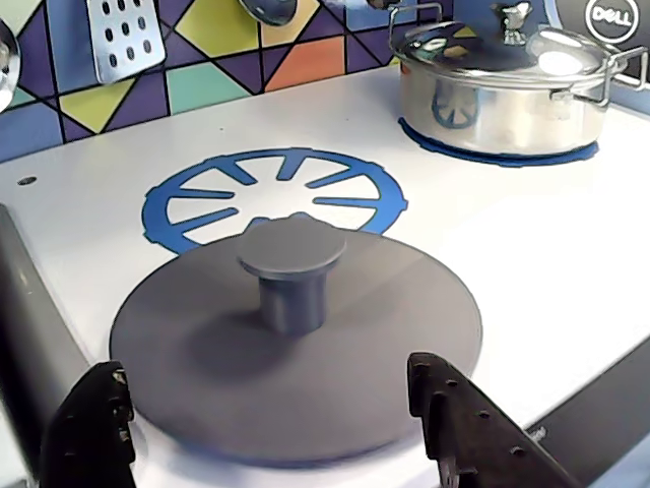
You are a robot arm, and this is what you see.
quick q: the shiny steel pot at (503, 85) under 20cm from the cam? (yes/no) no
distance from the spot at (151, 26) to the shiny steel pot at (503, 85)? 17.2cm
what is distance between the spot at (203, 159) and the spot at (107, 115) 7.4cm
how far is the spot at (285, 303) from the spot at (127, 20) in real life 20.6cm
